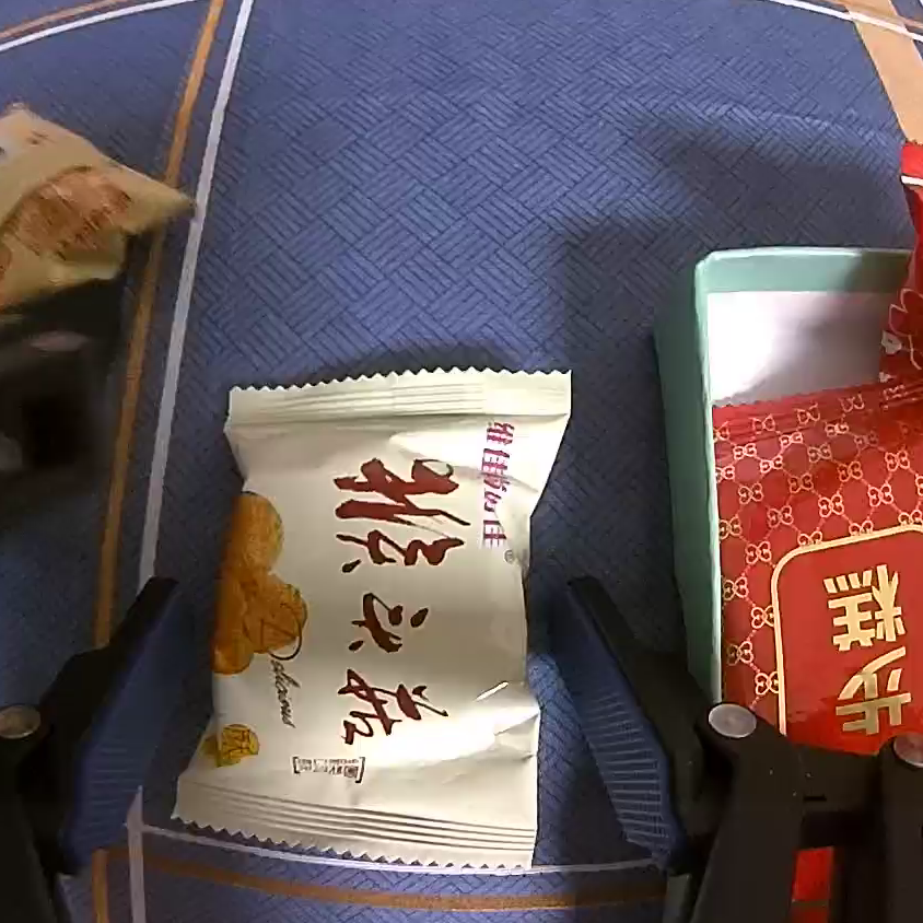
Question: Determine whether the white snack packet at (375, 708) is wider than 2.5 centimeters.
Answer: yes

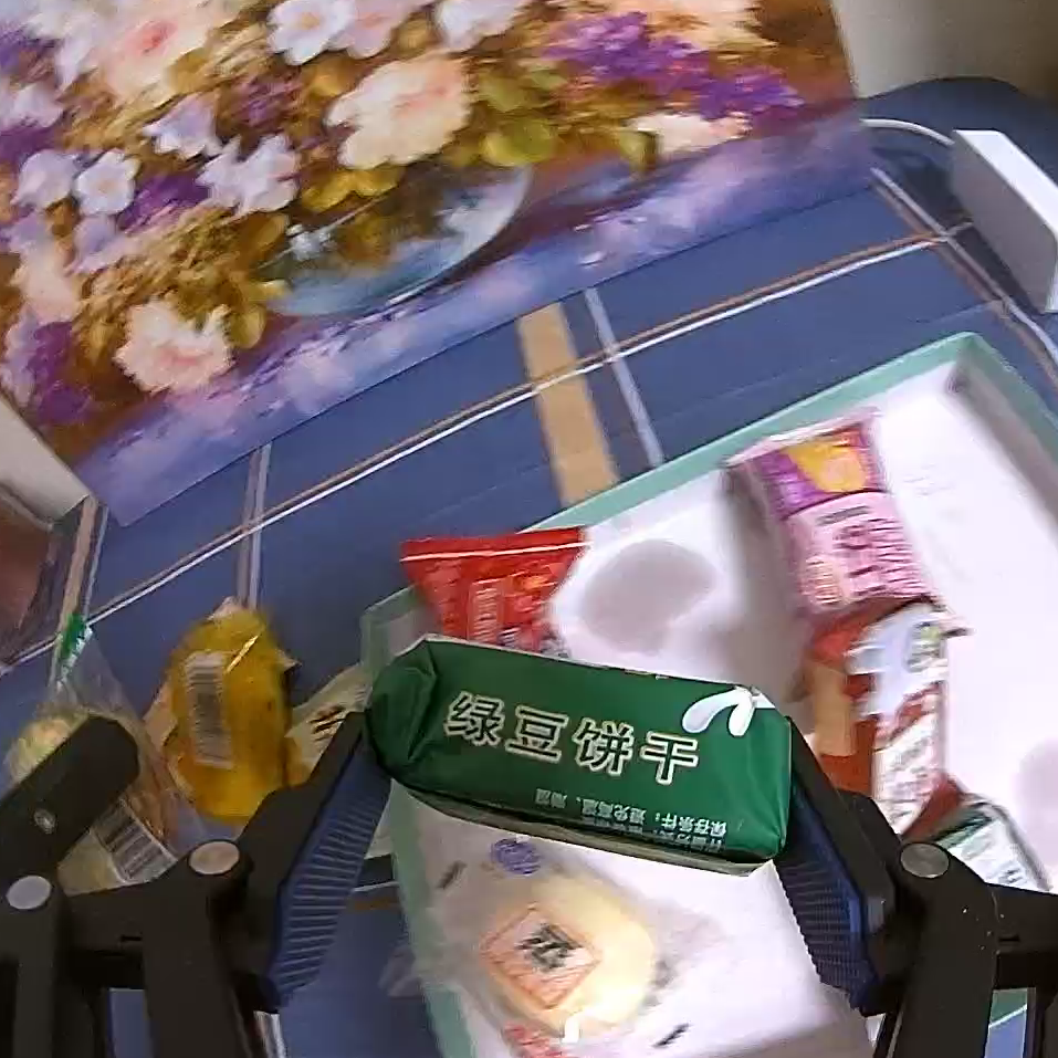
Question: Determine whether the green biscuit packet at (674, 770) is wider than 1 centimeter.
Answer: yes

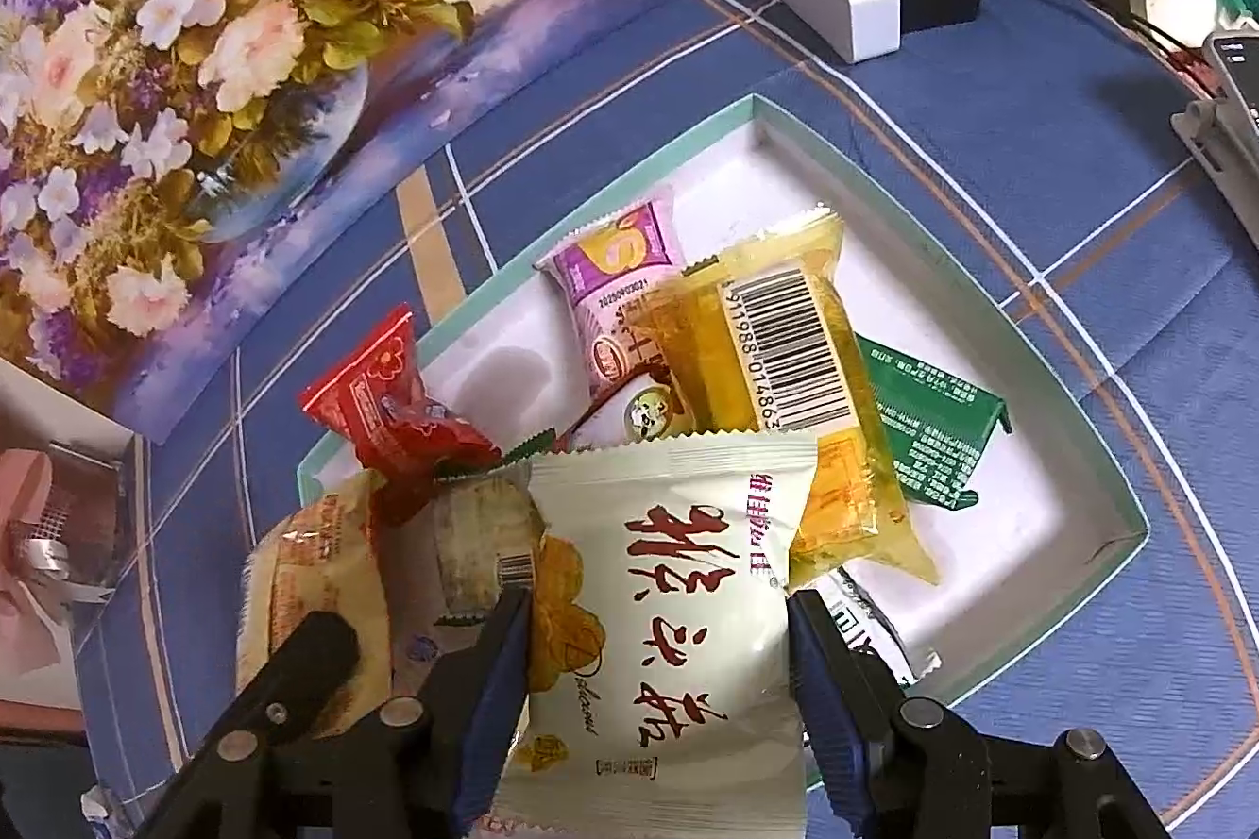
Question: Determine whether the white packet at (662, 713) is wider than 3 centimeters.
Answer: yes

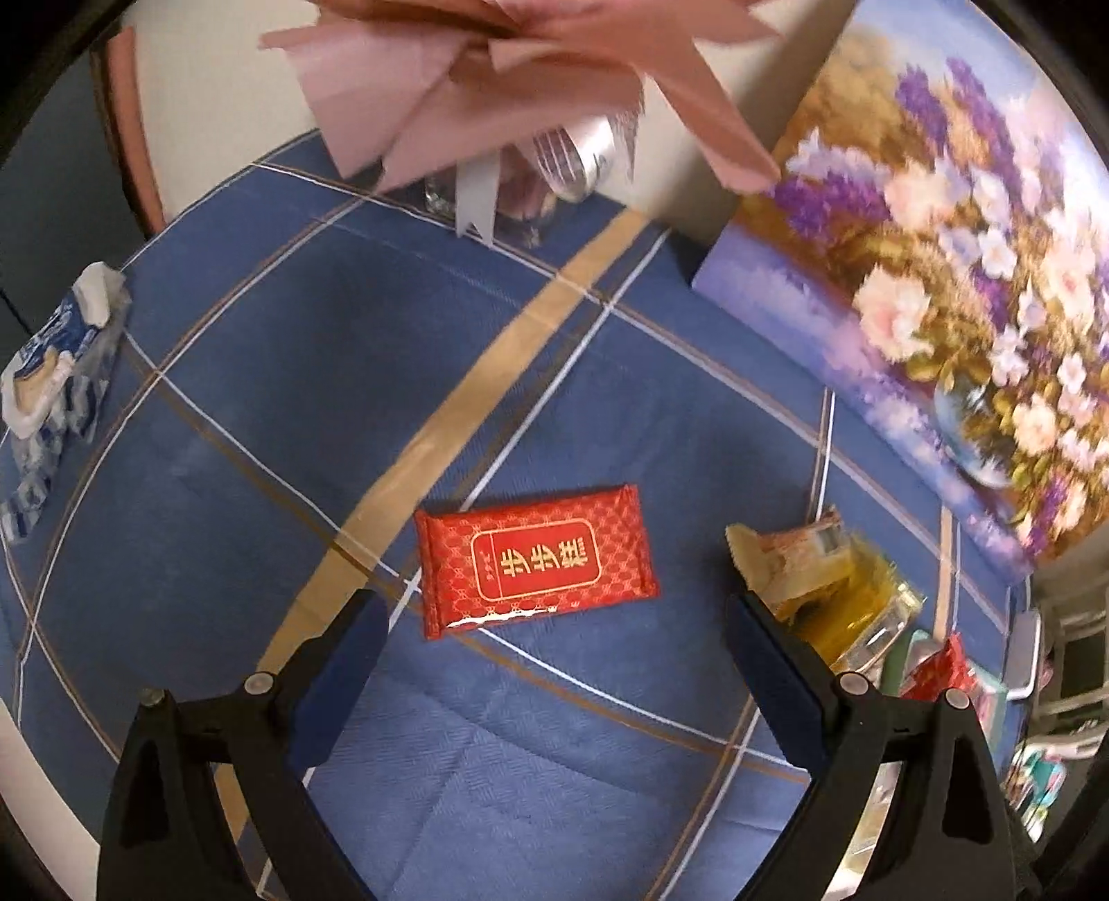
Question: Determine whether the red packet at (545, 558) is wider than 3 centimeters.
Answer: yes

